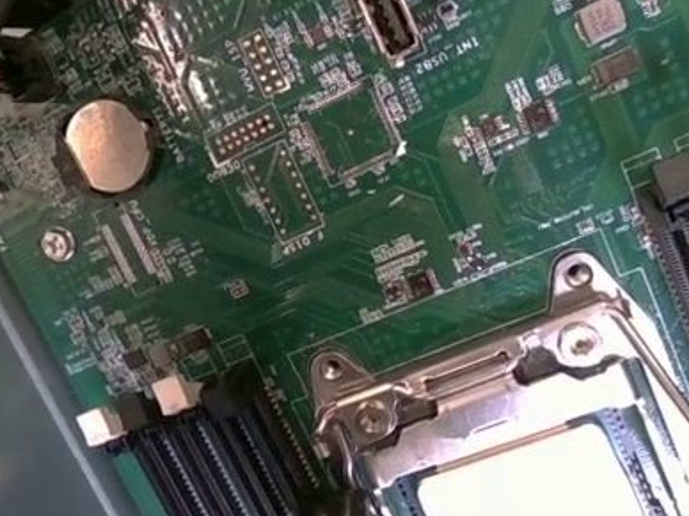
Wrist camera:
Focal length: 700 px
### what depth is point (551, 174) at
Approximately 14.5 cm.

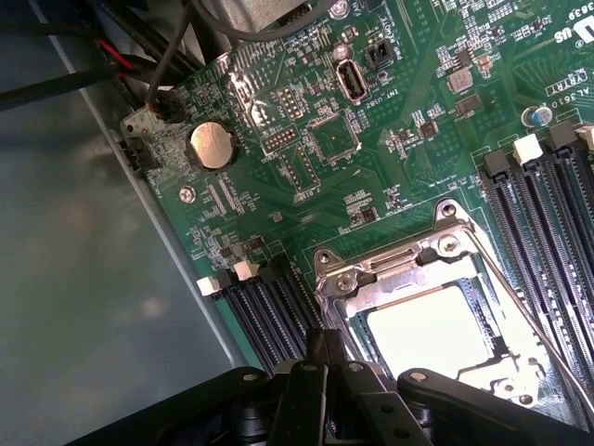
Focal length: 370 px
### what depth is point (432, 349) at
Approximately 15.8 cm.

